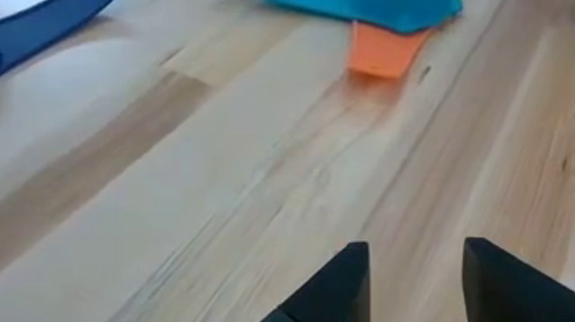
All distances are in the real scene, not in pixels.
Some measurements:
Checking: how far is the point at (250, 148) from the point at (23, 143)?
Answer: 0.093 meters.
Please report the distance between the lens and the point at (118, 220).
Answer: 0.207 meters.
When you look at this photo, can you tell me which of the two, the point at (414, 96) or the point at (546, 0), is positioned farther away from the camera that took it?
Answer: The point at (546, 0).
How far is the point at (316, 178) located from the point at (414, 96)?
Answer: 0.080 meters.
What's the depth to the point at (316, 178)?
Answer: 0.224 meters.
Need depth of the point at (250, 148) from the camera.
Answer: 0.237 meters.
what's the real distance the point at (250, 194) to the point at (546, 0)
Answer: 0.272 meters.
